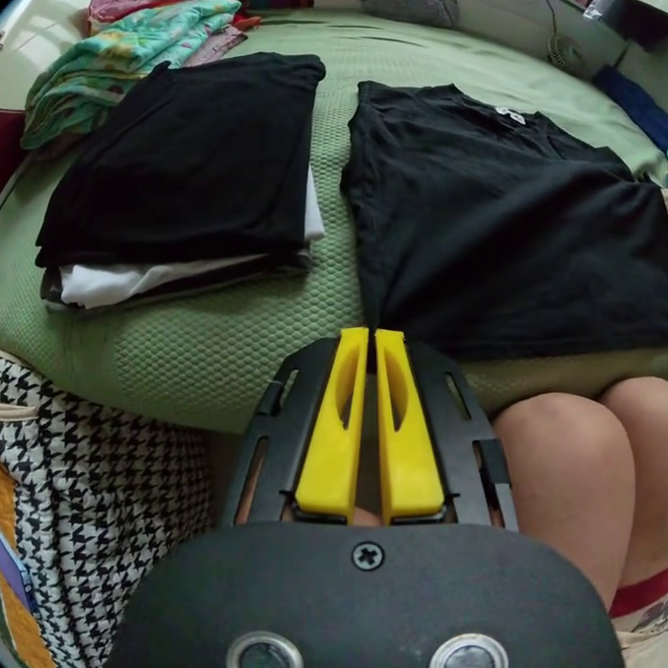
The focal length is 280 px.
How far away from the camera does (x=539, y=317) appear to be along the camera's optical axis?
28.9cm

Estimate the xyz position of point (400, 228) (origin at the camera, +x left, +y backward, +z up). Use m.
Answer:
(-0.082, -0.330, 0.136)

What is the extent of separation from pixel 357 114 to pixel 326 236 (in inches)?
10.18

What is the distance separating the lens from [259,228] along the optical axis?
28.1 centimetres

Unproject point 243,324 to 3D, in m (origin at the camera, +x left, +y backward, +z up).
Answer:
(0.101, -0.302, 0.011)

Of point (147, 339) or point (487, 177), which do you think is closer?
point (147, 339)

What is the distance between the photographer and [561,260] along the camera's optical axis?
0.313 meters

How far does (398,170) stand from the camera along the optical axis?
35.0cm

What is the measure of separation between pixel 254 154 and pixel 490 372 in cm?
39.8

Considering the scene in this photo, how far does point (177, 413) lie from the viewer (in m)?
0.319

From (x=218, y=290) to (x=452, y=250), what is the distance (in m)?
0.292

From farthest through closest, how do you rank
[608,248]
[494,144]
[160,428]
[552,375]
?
[160,428] → [494,144] → [608,248] → [552,375]

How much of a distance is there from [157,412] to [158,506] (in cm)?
37.9

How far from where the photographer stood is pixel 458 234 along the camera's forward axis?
0.326 m

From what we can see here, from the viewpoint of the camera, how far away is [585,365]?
0.915 ft

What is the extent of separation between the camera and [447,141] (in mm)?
379

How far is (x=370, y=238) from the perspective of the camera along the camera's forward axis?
321 mm

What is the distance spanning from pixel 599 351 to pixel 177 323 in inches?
22.23

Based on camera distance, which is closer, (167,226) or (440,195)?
(167,226)

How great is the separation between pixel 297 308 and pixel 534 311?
0.295 meters

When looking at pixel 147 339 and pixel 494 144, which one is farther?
pixel 494 144

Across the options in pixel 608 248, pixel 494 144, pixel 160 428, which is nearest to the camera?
pixel 608 248

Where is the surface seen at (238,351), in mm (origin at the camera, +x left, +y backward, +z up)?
(106, -298, -18)
